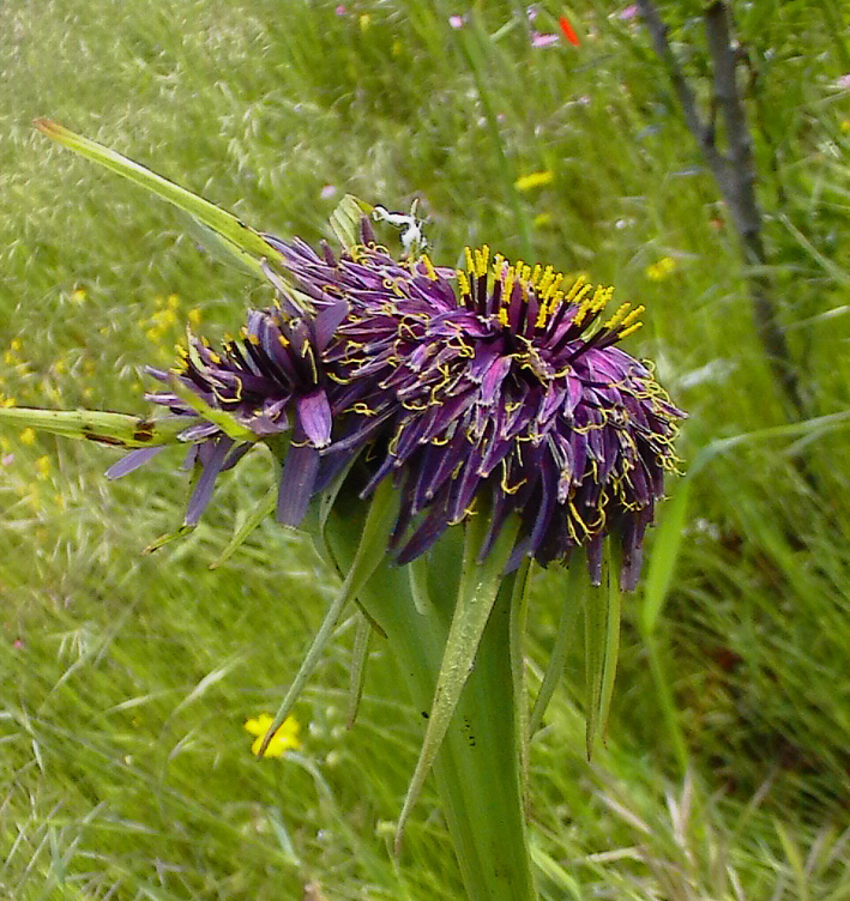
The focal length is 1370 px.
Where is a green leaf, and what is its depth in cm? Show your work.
Position in the image: (460, 645)
Edges: (398, 848), (511, 520)
Apparent span = √((511 - 398)² + (848 - 520)²) = 347 px
Actual span ≈ 4.8 cm
Distance from the camera = focal length · actual span / apparent span = 1370 · 4.8 / 347 = 19.0 cm
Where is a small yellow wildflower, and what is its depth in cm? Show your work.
Position in the image: (277, 738)
Edges: (246, 730), (300, 742)
Apparent span = √((300 - 246)² + (742 - 730)²) = 55 px
Actual span ≈ 1.5 cm
Distance from the camera = focal length · actual span / apparent span = 1370 · 1.5 / 55 = 37.4 cm
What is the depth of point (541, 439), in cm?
19.4
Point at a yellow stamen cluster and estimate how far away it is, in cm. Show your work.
Position in the image: (542, 290)
Edges: (422, 257), (640, 324)
Apparent span = √((640 - 422)² + (324 - 257)²) = 228 px
Actual span ≈ 3.5 cm
Distance from the camera = focal length · actual span / apparent span = 1370 · 3.5 / 228 = 21.0 cm
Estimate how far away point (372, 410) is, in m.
0.20
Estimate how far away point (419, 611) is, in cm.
20.1
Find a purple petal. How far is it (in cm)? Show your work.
Position in the image: (208, 481)
Edges: (187, 525), (225, 435)
Apparent span = √((225 - 187)² + (525 - 435)²) = 98 px
Actual span ≈ 1.5 cm
Distance from the camera = focal length · actual span / apparent span = 1370 · 1.5 / 98 = 21.0 cm
